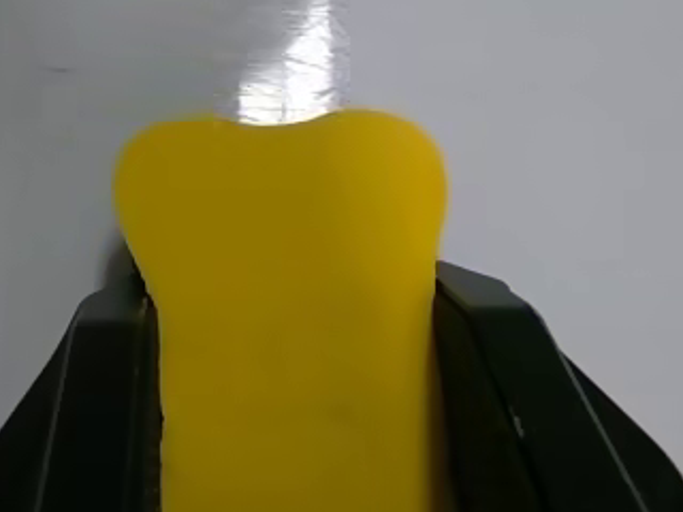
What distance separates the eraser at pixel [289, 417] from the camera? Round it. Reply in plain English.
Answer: The depth is 8 centimetres.
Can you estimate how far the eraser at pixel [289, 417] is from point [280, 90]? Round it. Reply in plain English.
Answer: Looks like 5 centimetres.
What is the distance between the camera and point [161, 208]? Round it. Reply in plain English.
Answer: It's about 9 centimetres away.
